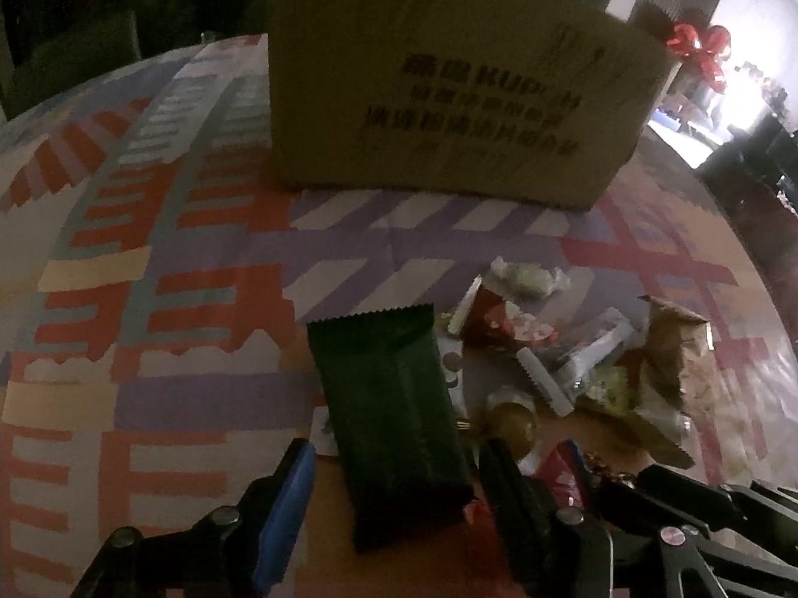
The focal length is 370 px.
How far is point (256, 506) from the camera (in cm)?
7.2
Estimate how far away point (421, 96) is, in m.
0.157
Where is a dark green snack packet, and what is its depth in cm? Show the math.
Location: (377, 363)
Endpoints: (368, 312), (416, 529)
Apparent size = sqrt((416 - 368)**2 + (529 - 312)**2) = 222 px
True size ~ 9.0 cm
Distance from the camera = focal length * true size / apparent size = 370 * 9.0 / 222 = 15.0 cm
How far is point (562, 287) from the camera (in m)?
0.199
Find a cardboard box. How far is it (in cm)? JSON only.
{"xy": [414, 71], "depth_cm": 14.3}
